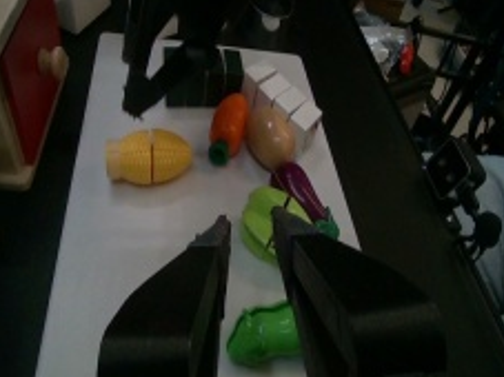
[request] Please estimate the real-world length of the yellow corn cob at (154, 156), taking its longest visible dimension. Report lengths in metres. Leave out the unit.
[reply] 0.069
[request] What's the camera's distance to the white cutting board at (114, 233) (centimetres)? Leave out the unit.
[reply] 28.7
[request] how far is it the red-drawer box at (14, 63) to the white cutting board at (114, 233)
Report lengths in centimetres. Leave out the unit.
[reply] 12.2
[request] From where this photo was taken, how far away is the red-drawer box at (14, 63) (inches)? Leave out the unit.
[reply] 10.1
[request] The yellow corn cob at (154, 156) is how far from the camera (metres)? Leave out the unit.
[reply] 0.298
